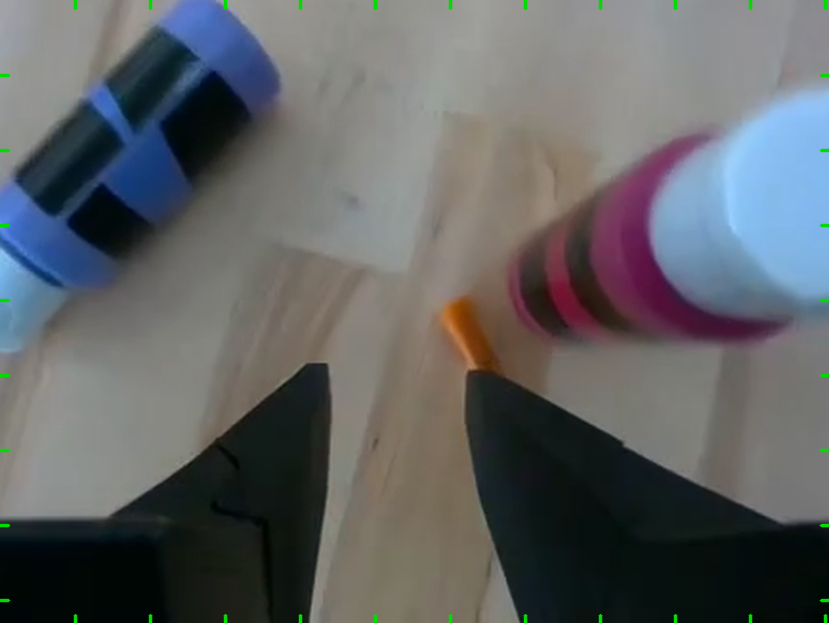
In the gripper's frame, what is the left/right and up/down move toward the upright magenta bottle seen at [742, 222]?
Move 3.5 centimetres to the right and 3.8 centimetres up.
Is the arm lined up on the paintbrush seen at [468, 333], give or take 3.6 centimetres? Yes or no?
Yes.
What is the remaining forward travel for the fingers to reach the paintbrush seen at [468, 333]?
5.3 centimetres or so.
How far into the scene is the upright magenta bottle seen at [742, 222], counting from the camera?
It's about 7.0 centimetres away.
